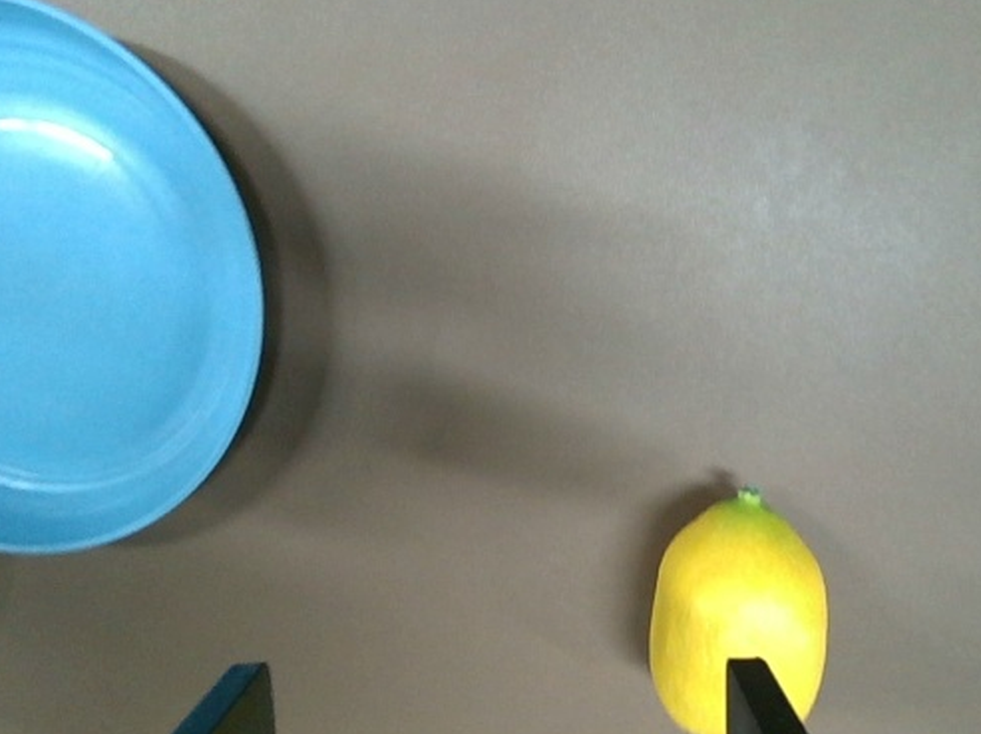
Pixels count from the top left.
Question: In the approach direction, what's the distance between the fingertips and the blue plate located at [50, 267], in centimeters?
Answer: 13.4

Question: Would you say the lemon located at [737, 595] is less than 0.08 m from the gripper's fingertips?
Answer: No.

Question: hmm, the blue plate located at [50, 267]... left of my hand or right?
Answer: left

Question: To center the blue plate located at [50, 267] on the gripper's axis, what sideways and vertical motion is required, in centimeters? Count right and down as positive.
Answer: [-17.5, -9.0]

